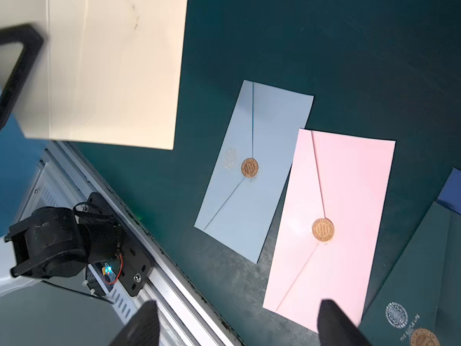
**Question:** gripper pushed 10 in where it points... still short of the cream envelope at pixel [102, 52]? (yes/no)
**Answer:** No

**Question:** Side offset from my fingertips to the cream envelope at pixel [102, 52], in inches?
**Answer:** Left by 4.1 in

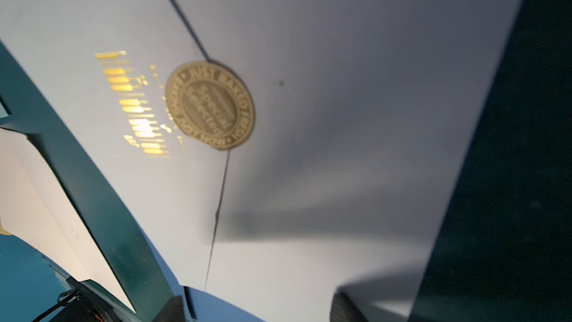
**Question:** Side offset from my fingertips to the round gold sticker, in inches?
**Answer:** Left by 0.6 in

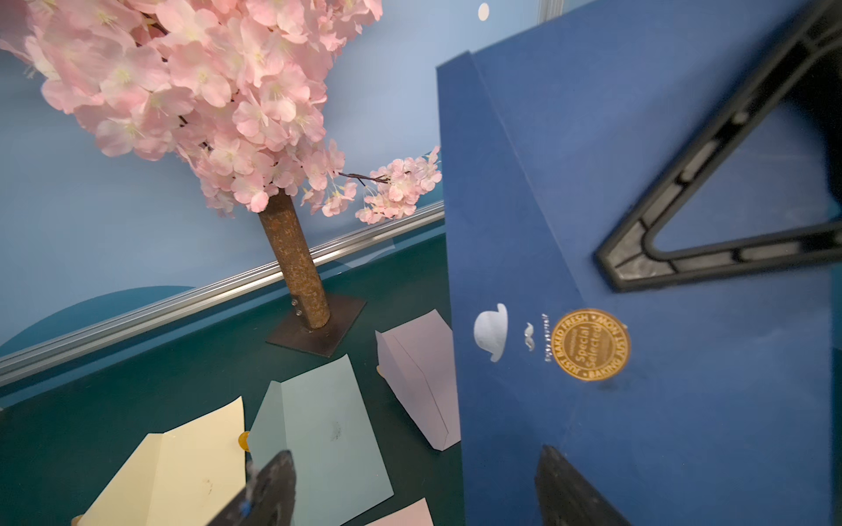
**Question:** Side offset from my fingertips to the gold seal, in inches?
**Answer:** Right by 2.3 in

